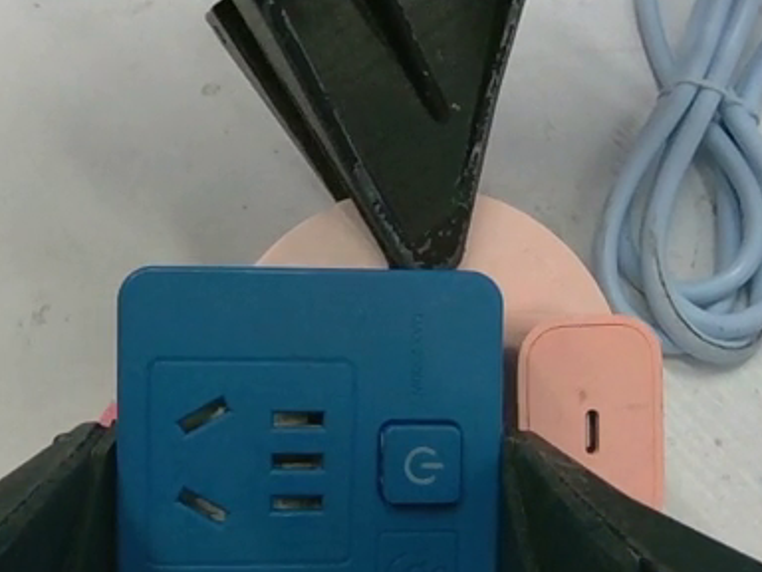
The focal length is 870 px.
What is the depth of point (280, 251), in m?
0.189
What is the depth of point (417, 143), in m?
0.180
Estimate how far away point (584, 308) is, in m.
0.190
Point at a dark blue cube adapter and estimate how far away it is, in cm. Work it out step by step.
Location: (308, 378)
Edges: (120, 460), (499, 460)
Size in the image = 499 - 120 = 379 px
Actual size ≈ 5.7 cm
Depth = focal length * actual size / size in the image = 870 * 5.7 / 379 = 13.1 cm
